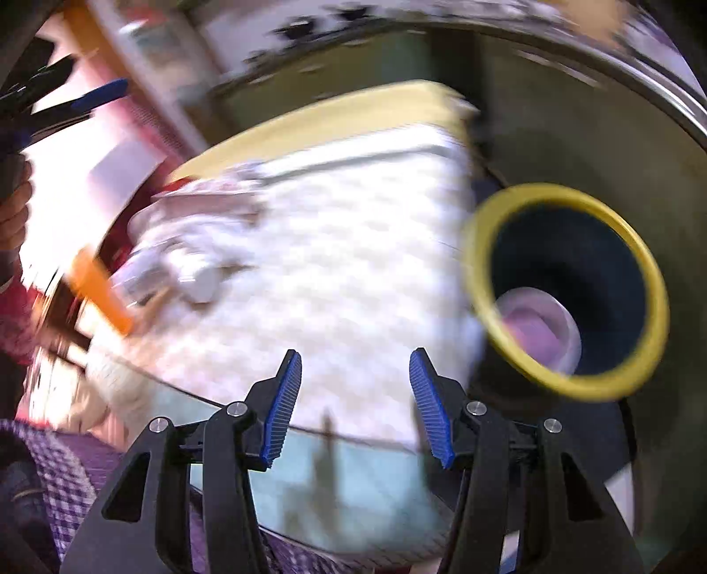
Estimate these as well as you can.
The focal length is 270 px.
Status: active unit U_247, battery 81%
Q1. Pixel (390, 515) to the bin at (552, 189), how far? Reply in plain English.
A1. 349 millimetres

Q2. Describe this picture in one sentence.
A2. A blurry view past two black gripper fingers with blue pads shows a table with a pale quilted covering and a crumpled pile of cloth, next to a dark round container with a yellow rim, in what looks like a kitchen.

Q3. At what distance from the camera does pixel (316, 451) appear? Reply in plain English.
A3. It's roughly 154 millimetres from the lens.

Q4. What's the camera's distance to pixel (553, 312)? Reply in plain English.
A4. Maybe 237 millimetres.

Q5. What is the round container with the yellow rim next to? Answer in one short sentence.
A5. It is next to the table with the pale quilted covering.

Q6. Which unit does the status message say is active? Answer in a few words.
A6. U_247

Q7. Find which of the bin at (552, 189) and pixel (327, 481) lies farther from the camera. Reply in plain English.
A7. I think the bin at (552, 189).

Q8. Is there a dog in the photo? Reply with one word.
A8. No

